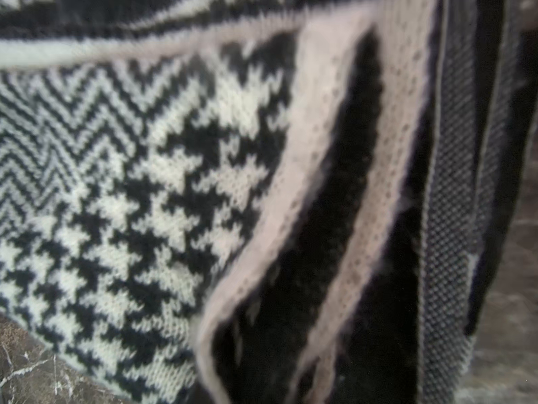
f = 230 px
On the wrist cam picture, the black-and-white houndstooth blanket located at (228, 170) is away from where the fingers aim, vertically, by 0.064 m up.
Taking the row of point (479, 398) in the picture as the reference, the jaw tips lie above it.
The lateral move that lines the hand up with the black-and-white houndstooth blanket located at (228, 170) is 0.005 m left.
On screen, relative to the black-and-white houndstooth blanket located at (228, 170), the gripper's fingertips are lower.
